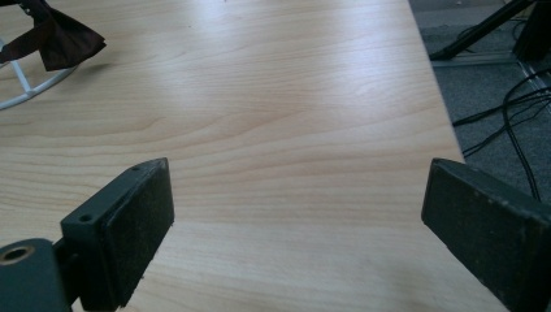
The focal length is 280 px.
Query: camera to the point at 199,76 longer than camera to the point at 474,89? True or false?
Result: false
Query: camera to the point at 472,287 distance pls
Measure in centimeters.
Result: 11.1
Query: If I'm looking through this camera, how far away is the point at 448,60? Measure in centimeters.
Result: 120.6
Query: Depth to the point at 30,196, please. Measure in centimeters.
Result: 19.1
